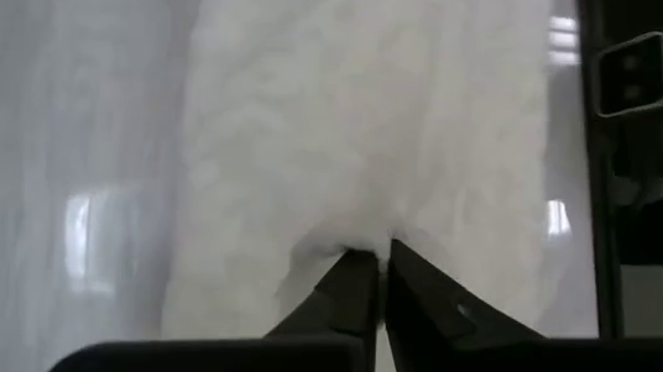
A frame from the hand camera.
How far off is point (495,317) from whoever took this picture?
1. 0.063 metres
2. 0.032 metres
1
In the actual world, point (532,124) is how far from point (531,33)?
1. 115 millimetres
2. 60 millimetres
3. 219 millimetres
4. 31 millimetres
2
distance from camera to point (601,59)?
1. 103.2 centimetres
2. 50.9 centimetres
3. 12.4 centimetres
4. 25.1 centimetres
4
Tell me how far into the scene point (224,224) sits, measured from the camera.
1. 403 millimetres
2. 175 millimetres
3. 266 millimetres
2
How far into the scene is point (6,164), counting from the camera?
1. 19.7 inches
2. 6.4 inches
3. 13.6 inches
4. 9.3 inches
2
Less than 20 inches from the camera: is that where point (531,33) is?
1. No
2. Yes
2
